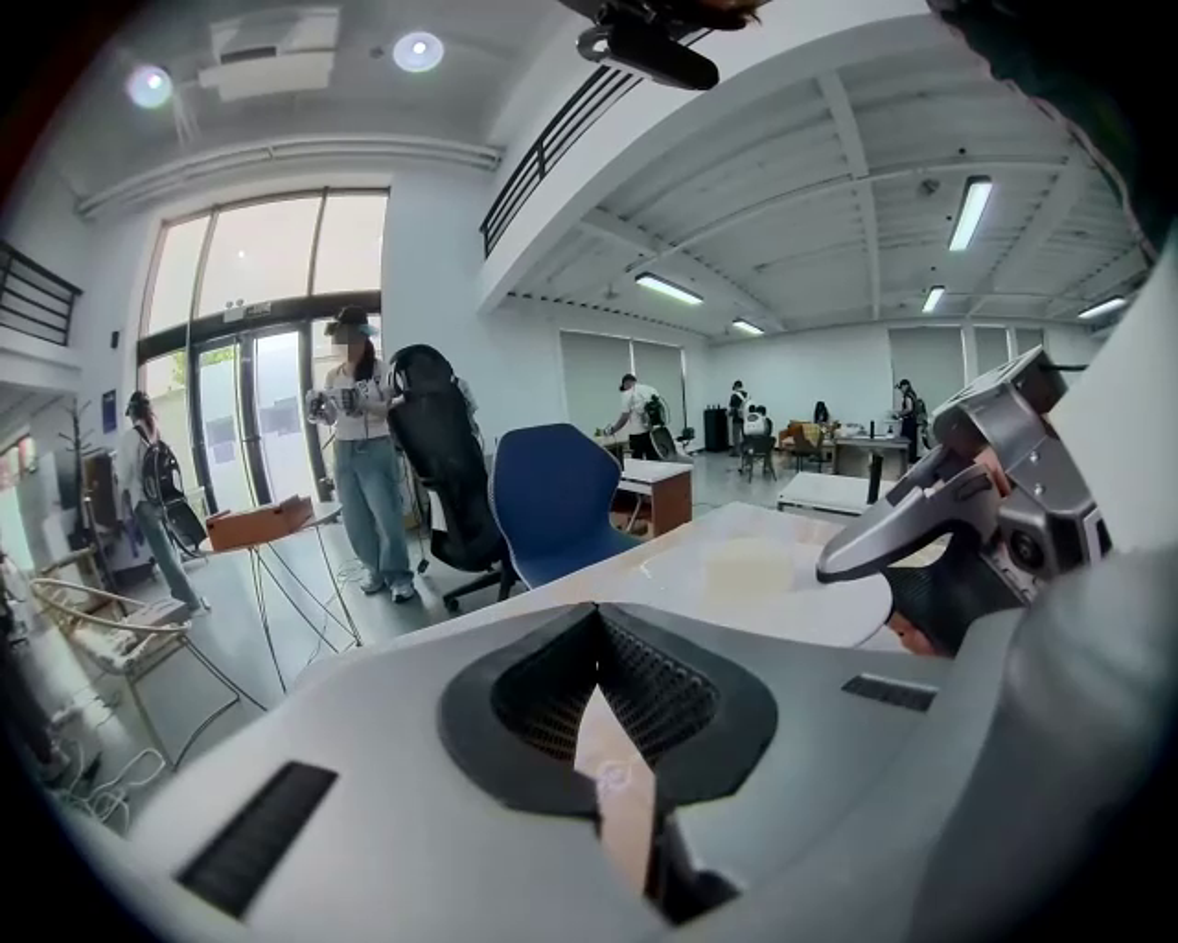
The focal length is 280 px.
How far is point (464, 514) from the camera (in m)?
0.967
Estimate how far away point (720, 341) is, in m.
5.117
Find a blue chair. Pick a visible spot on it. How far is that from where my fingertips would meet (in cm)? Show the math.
Where the fingertips would meet: at (610, 596), depth ~ 11.0 cm
Blue chair: at (554, 496), depth ~ 85.4 cm
Ahead = object depth - fingertip depth = 85.4 - 11.0 = 74.4 cm
Right of the fingertips ~ -12.3 cm
Down from the fingertips ~ 3.1 cm
Straight-line distance = sqrt(ahead**2 + right**2 + down**2) = sqrt(74.4**2 + (-12.3)**2 + 3.1**2) = 75.5 cm
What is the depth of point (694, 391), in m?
5.359
